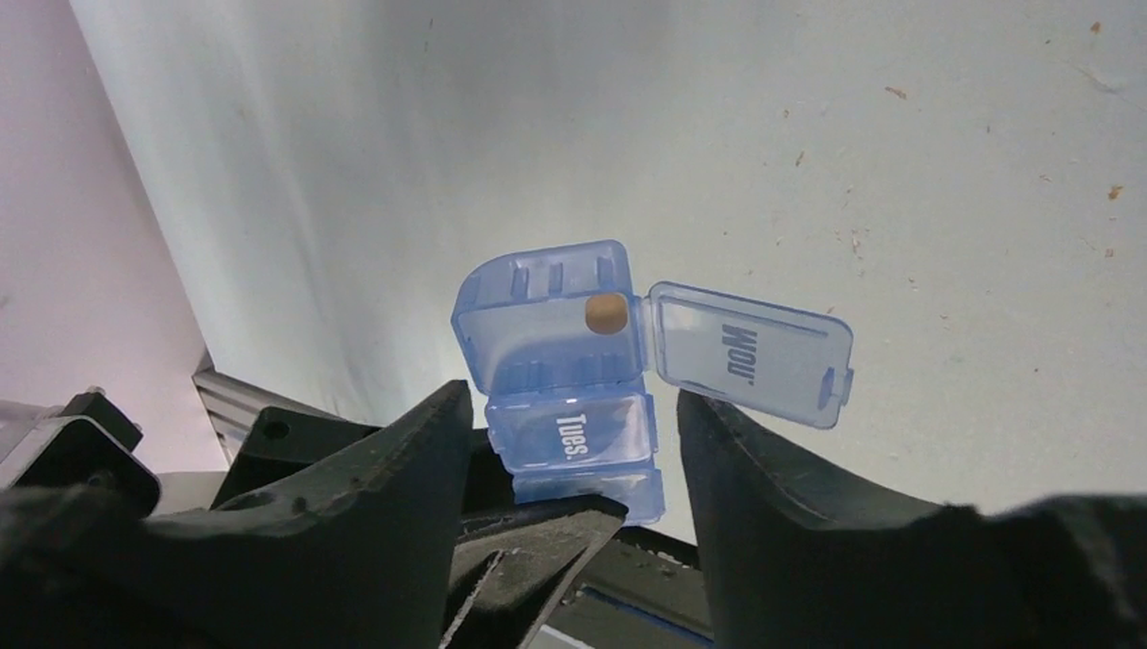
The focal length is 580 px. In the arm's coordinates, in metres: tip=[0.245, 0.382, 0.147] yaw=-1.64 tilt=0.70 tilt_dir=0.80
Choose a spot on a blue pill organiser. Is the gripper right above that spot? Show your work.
Blue pill organiser: pixel (563, 337)
Spot straight below the gripper: (576, 393)
Offset right in the picture ~ 0.005 m (measured in the arm's xy plane; from this camera angle, the point appears left of the landing spot)
Offset up in the picture ~ 0.023 m
Picture right, in the arm's axes = (cos(yaw), sin(yaw)) = (cos(-1.64), sin(-1.64)) = (-0.069, -0.998)
Picture up, in the arm's axes = (-sin(yaw), cos(yaw)) = (0.998, -0.069)
Move = offset right * picture right + offset up * picture up = 0.005 * (-0.069, -0.998) + 0.023 * (0.998, -0.069) = (0.023, -0.007) m
Goal = tip + move = (0.245, 0.382) + (0.023, -0.007) = (0.268, 0.375) m
Length of the move = sqrt(0.023**2 + (-0.007)**2) = 0.024 m
Lined up (within 0.02 m)? 0.024 >= 0.02, so no
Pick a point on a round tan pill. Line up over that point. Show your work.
Round tan pill: pixel (607, 310)
Spot straight below the gripper: (576, 393)
Offset right in the picture ~ 0.014 m
Offset up in the picture ~ 0.030 m
Picture right, in the arm's axes = (cos(yaw), sin(yaw)) = (cos(-1.64), sin(-1.64)) = (-0.069, -0.998)
Picture up, in the arm's axes = (-sin(yaw), cos(yaw)) = (0.998, -0.069)
Move = offset right * picture right + offset up * picture up = 0.014 * (-0.069, -0.998) + 0.030 * (0.998, -0.069) = (0.029, -0.016) m
Goal = tip + move = (0.245, 0.382) + (0.029, -0.016) = (0.274, 0.366) m
Length of the move = sqrt(0.029**2 + (-0.016)**2) = 0.033 m
Lined up already (within 0.02 m)? 0.033 >= 0.02, so no
